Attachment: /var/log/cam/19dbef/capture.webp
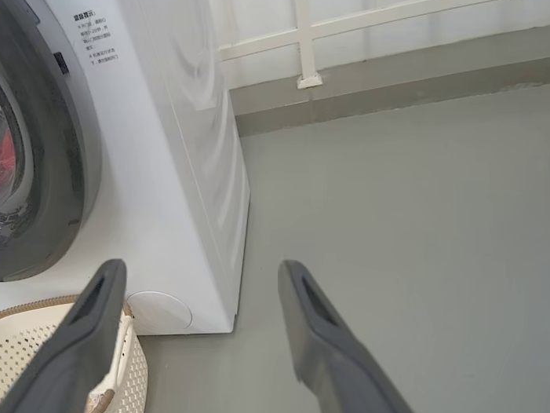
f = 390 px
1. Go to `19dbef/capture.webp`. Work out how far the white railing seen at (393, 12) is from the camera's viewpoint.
43.5 inches
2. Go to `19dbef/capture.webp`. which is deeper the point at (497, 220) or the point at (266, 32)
the point at (266, 32)
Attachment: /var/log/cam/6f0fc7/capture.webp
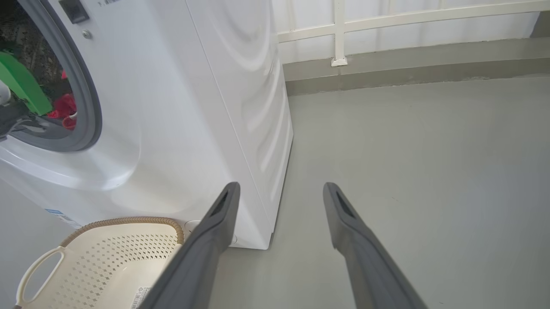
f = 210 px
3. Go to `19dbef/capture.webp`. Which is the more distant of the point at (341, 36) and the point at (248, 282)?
the point at (341, 36)
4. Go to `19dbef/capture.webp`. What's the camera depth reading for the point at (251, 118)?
43.7 inches
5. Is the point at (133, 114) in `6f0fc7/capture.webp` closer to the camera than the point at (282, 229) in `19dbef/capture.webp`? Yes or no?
yes
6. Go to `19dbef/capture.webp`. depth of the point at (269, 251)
29.0 inches
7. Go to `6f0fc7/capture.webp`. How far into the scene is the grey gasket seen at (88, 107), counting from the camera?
10.2 inches
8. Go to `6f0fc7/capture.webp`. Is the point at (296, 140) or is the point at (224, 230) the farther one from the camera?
the point at (296, 140)
